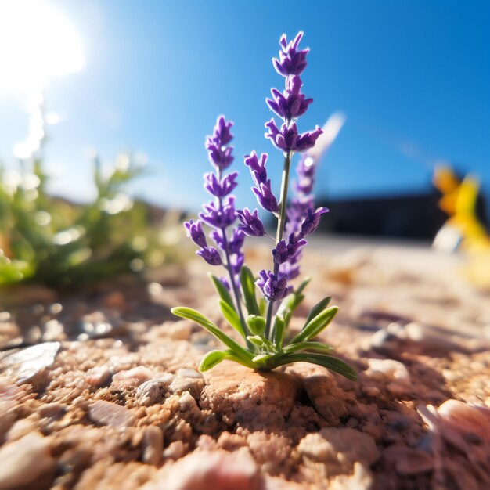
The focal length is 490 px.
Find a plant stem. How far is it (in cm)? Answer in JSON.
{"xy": [280, 228], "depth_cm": 17.1}
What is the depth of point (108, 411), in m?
0.158
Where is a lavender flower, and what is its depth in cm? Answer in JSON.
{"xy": [250, 225], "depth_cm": 17.3}
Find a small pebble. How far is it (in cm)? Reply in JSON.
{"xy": [110, 414], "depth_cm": 15.6}
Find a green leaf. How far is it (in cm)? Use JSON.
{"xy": [319, 362], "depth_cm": 17.5}
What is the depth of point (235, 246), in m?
0.190
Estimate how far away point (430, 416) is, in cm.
16.2
